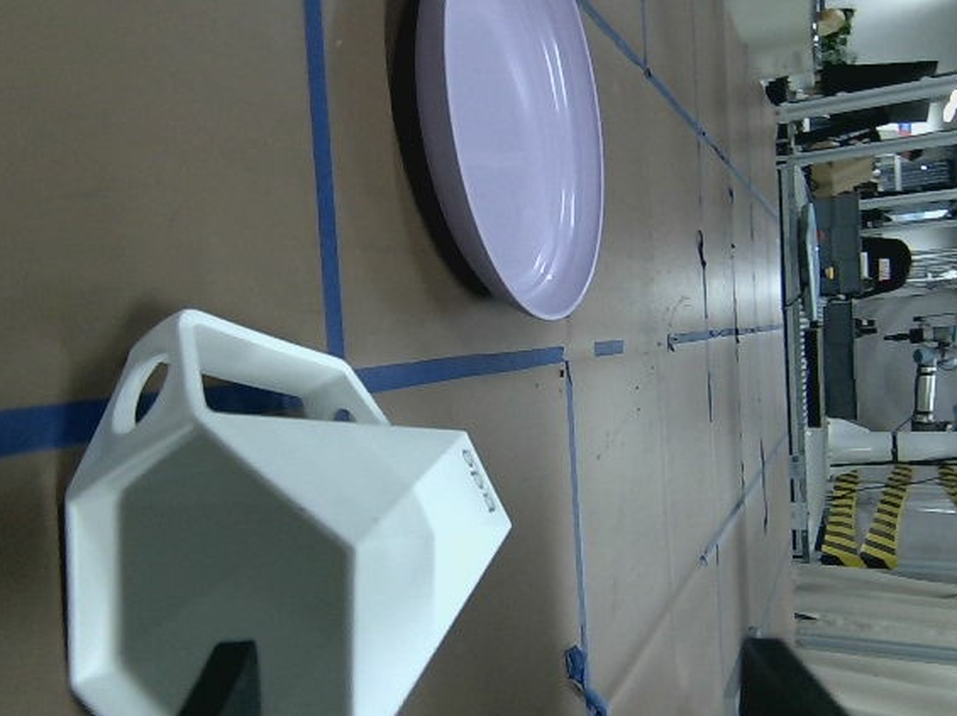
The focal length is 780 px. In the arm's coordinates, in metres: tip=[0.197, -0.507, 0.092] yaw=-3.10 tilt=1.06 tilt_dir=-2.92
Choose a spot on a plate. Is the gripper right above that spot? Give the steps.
Plate: at (502, 61)
Spot straight below the gripper: (416, 636)
Error right in the picture ≈ 0.206 m
Error up in the picture ≈ 0.226 m
Picture right, in the arm's axes = (cos(yaw), sin(yaw)) = (cos(-3.10), sin(-3.10)) = (-0.999, -0.042)
Picture up, in the arm's axes = (-sin(yaw), cos(yaw)) = (0.042, -0.999)
Move = error right × picture right + error up × picture up = 0.206 × (-0.999, -0.042) + 0.226 × (0.042, -0.999) = (-0.196, -0.234) m
Goal = tip + move = (0.197, -0.507) + (-0.196, -0.234) = (0.001, -0.741) m
Length of the move = √((-0.196)² + (-0.234)²) = 0.305 m
Lined up (within 0.02 m)? 0.305 ≥ 0.02, so no
